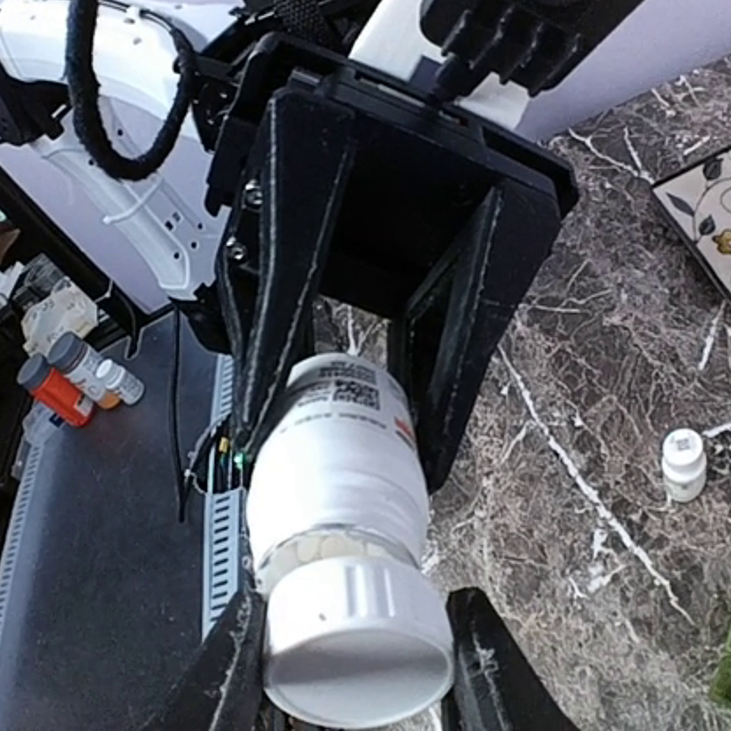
The cap @ (359, 656) has a depth from the camera of 7.5 cm.
